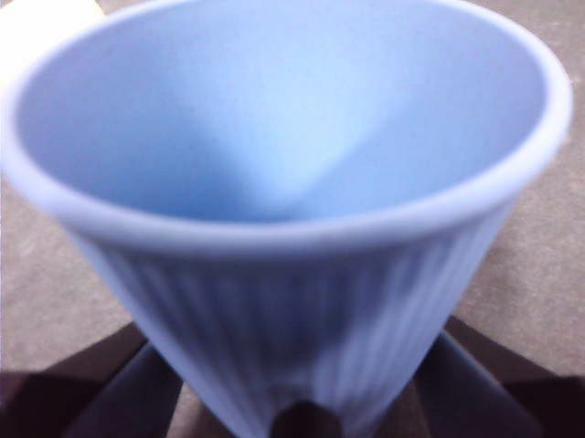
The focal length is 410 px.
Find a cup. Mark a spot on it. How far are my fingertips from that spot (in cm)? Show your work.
Where the fingertips would meet: pixel (299, 297), depth ≈ 13.4 cm
Cup: pixel (292, 183), depth ≈ 11.6 cm
Forward = object depth − fingertip depth = 11.6 − 13.4 = -1.8 cm
Right of the fingertips ≈ -0.2 cm
Down from the fingertips ≈ -3.6 cm
Straight-line distance = √(forward² + right² + down²) = √((-1.8)² + (-0.2)² + (-3.6)²) = 4.0 cm
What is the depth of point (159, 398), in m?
0.100
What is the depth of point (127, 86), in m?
0.083
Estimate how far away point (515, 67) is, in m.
0.068
